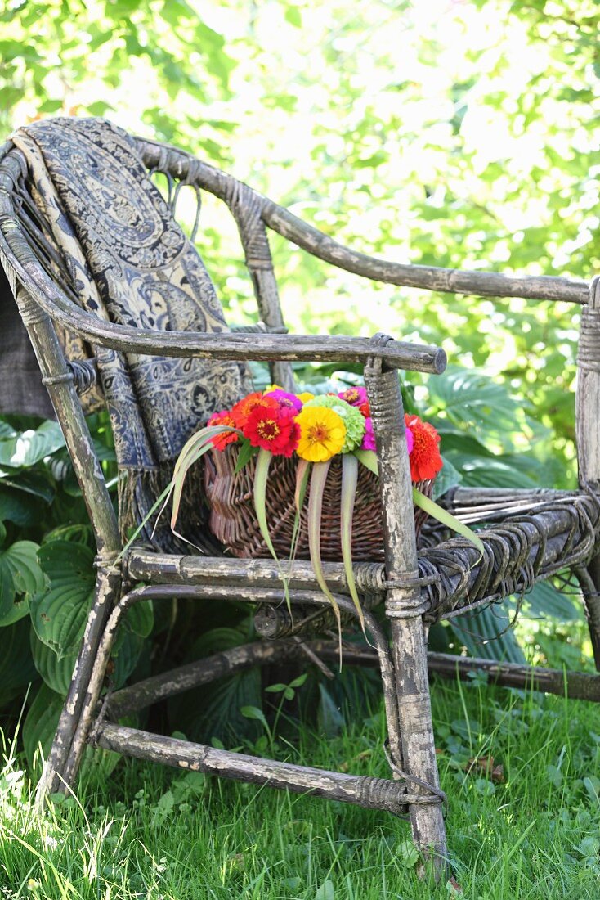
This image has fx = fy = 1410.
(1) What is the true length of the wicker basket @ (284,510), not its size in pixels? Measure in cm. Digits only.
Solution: 25.4
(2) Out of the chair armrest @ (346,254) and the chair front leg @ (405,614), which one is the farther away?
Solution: chair armrest
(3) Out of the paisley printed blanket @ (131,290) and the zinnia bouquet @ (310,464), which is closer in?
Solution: zinnia bouquet
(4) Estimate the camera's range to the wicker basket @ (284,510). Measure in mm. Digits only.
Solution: 1644
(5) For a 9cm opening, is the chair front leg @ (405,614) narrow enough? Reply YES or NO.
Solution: YES
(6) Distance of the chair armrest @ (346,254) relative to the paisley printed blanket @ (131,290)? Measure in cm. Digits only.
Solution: 36.4
